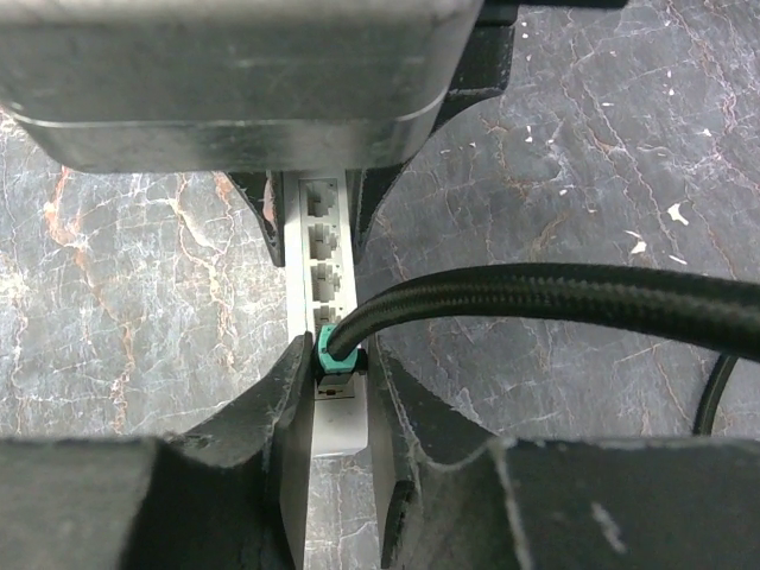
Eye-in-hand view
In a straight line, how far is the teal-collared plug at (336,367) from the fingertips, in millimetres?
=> 19mm.
